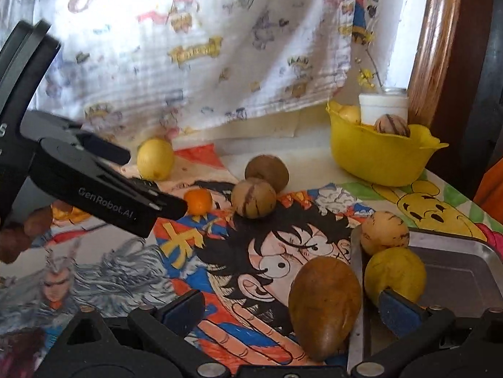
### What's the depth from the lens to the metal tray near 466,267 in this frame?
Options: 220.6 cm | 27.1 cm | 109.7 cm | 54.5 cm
27.1 cm

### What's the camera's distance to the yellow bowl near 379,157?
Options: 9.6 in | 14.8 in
14.8 in

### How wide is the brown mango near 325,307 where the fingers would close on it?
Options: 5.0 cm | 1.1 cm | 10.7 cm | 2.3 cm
5.0 cm

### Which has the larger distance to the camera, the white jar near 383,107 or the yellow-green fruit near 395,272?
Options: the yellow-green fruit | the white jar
the white jar

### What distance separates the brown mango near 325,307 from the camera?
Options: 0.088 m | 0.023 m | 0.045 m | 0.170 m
0.170 m

